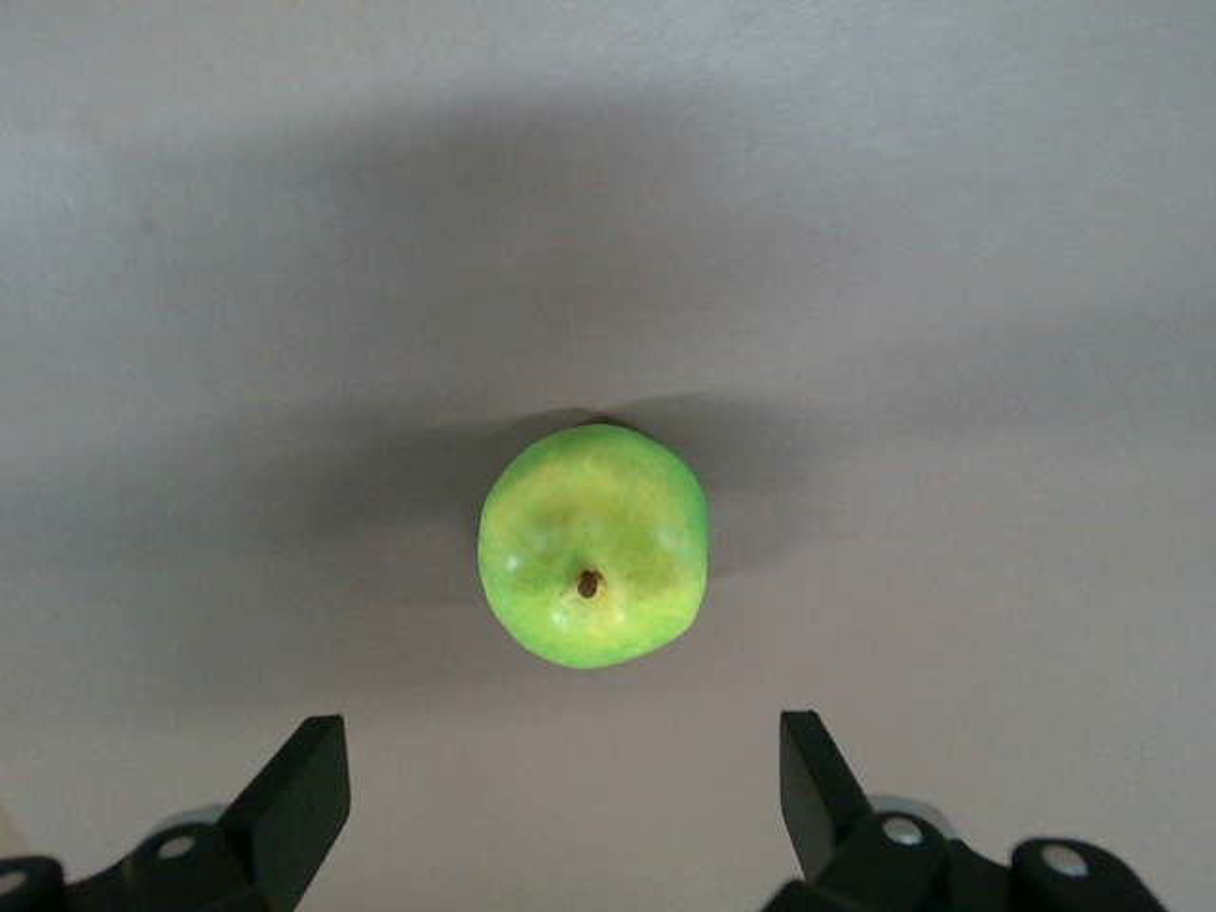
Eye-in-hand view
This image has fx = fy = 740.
Query: I'm curious how wide the apple is. Report lengths in millimeters.
Result: 75 millimetres.
Query: Give me the range from the camera to the apple. Report lengths in millimeters.
Result: 227 millimetres.
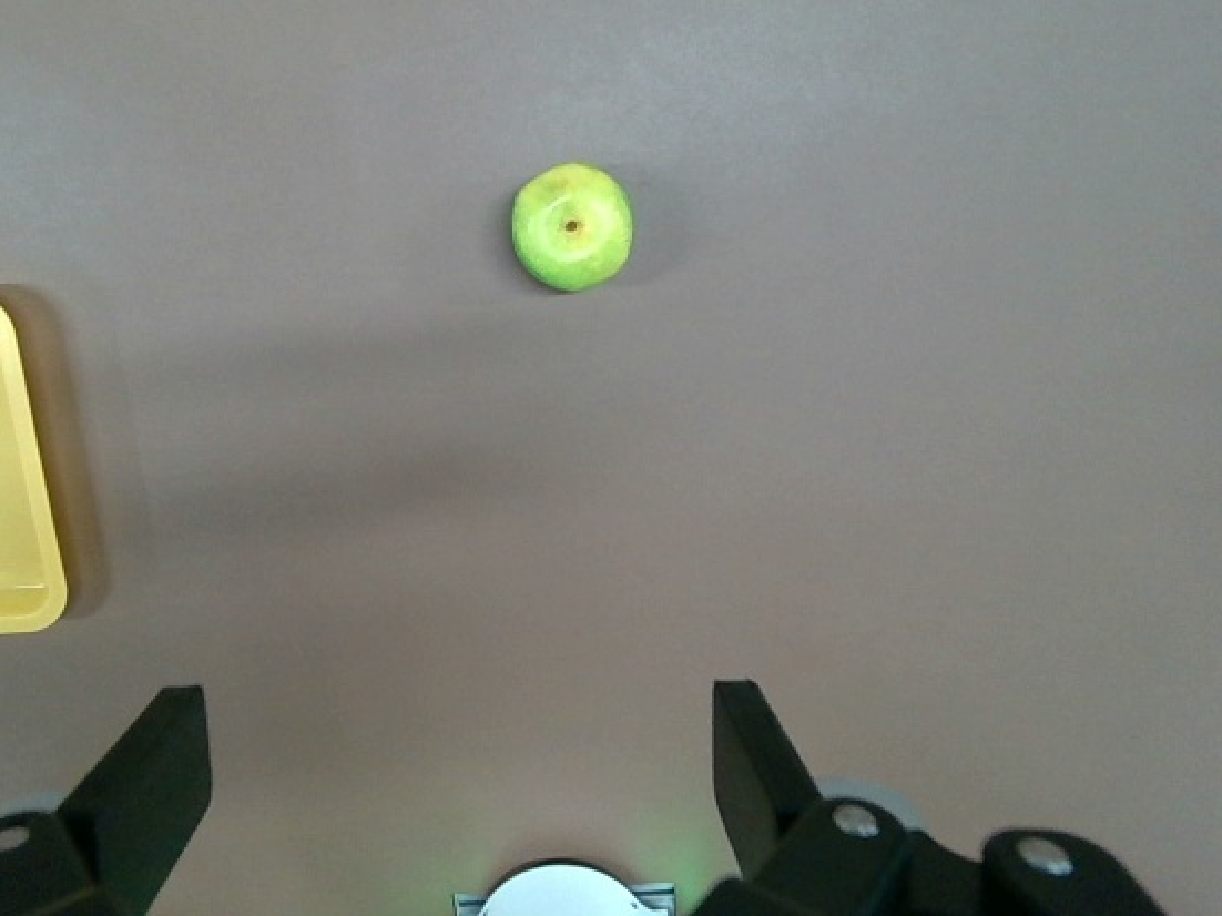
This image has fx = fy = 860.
Query: Give me the range from the camera to the apple. Report lengths in millimeters.
Result: 529 millimetres.
